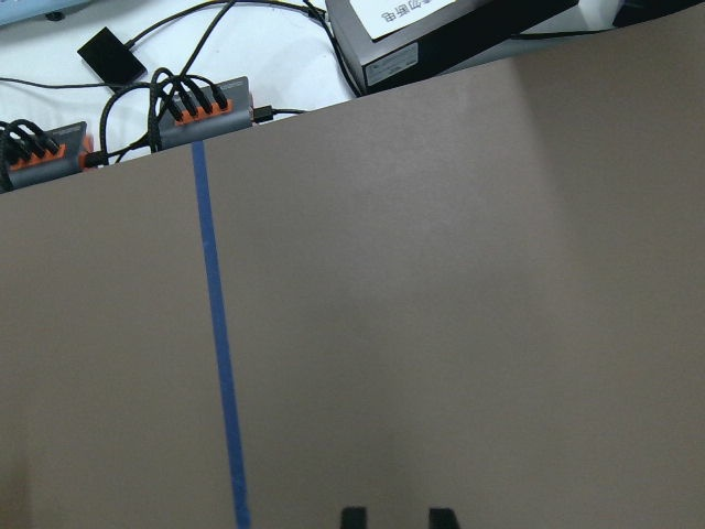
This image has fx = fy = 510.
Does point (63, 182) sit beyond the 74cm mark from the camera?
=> no
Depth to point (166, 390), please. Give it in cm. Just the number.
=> 36.0
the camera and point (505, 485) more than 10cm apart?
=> yes
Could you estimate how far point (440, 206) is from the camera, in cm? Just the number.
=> 36.5
